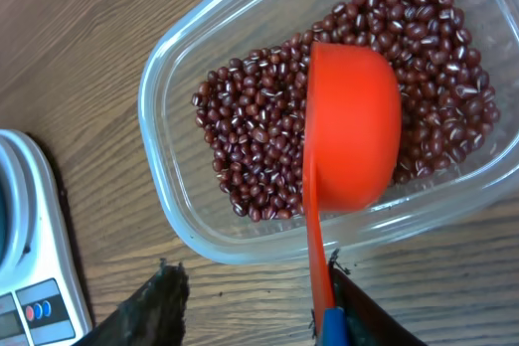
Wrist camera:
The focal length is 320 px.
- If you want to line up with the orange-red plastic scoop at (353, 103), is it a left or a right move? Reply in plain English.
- From the hand's current position, the orange-red plastic scoop at (353, 103) is to the right.
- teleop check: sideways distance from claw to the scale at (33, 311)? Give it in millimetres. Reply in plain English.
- The off-center distance of the scale at (33, 311) from the gripper centerline is 209 millimetres left.
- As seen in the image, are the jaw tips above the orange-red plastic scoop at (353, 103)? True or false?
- False.
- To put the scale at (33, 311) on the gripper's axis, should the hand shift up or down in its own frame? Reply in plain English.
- In gripper coordinates, the vertical direction toward the scale at (33, 311) is down.
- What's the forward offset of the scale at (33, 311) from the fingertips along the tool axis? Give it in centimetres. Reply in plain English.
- Measured along the approach axis, the fingertips are short of the scale at (33, 311) by 14.1 centimetres.
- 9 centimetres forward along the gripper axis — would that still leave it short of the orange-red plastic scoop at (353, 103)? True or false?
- false
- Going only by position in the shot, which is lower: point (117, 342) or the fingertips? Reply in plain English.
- Point (117, 342) is lower in the shot.
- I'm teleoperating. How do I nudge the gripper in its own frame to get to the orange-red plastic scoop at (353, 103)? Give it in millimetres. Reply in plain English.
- Using the gripper's own axes, the move from the fingertips to the orange-red plastic scoop at (353, 103) is 34 millimetres right, 44 millimetres up and 41 millimetres forward.
